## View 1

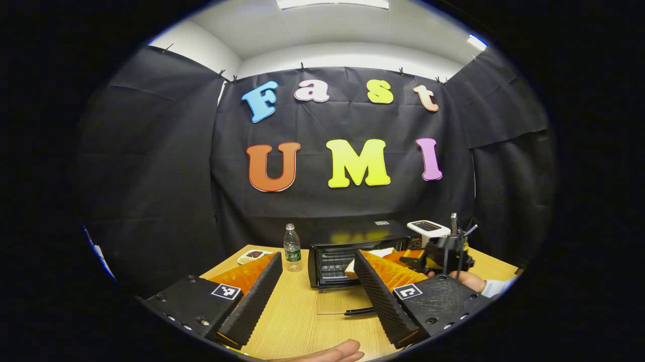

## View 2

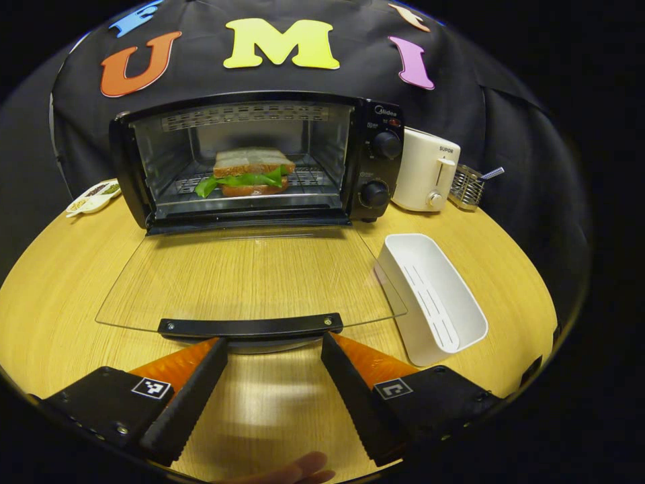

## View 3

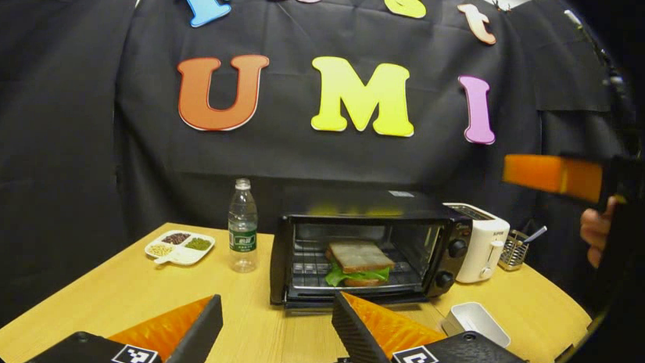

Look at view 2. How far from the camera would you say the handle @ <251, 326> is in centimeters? 13.5 cm
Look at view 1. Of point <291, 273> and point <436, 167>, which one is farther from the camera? point <436, 167>
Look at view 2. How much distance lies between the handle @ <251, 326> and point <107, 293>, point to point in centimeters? 18.5 cm
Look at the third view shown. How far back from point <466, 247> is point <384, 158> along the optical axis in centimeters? 41.0 cm
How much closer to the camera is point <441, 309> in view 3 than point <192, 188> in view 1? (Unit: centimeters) 26.7 cm
